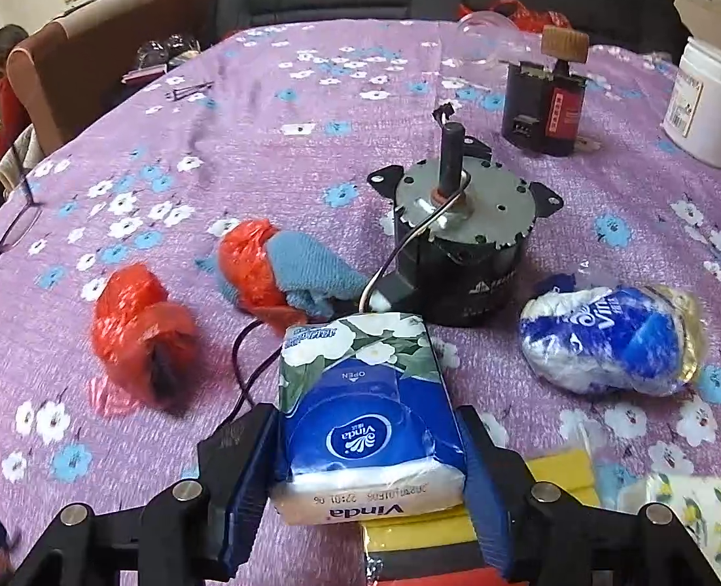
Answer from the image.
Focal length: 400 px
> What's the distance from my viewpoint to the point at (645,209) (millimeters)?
Approximately 215 mm
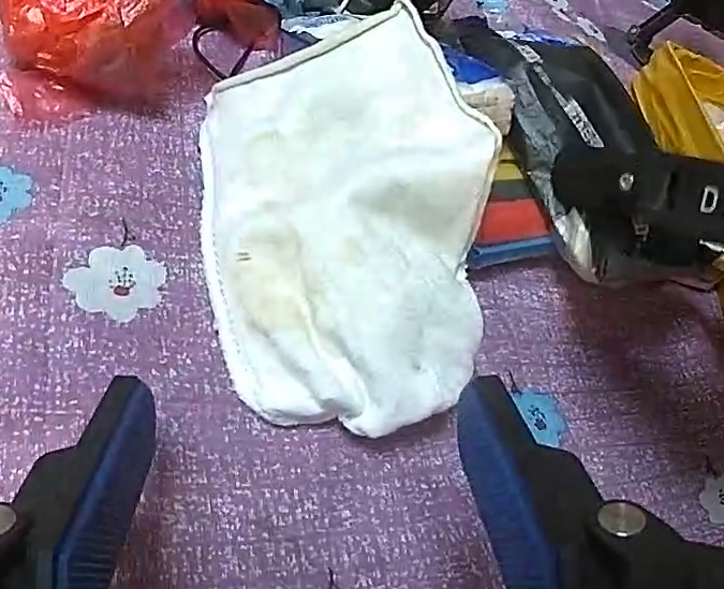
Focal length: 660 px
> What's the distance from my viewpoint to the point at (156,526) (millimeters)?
Approximately 129 mm
